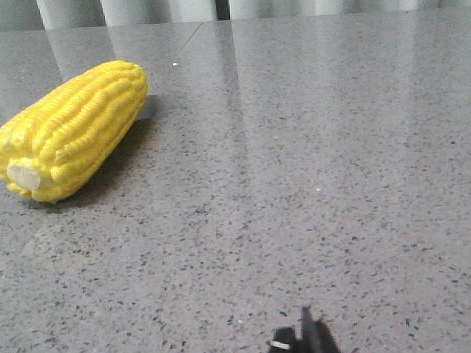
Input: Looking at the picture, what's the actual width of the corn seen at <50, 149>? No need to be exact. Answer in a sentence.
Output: It measures about 55mm.
